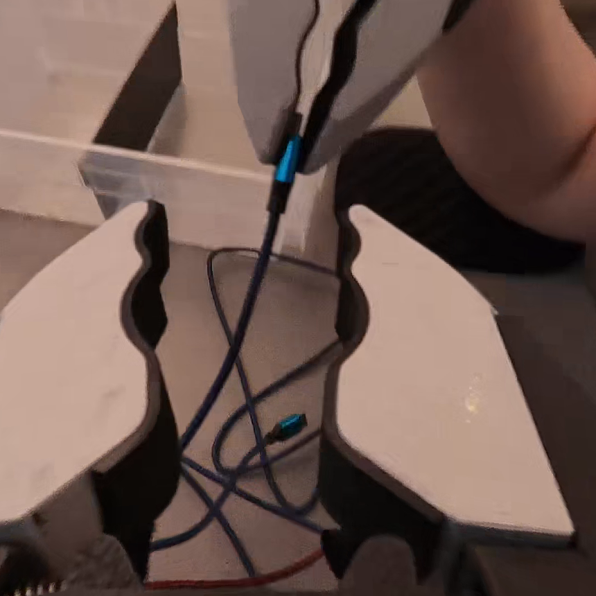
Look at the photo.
When the surface at (495, 340) and the surface at (563, 62) are compared by camera distance, the farther is the surface at (563, 62).
From the viewpoint of this photo, the surface at (182, 358) is 37 cm away.
The distance between the lens and the surface at (1, 393) is 8 cm.
The z-distance from the camera to the surface at (74, 64) is 50 cm.
Of the surface at (335, 119) and the surface at (563, 82), the more distant from the viewpoint is the surface at (563, 82).
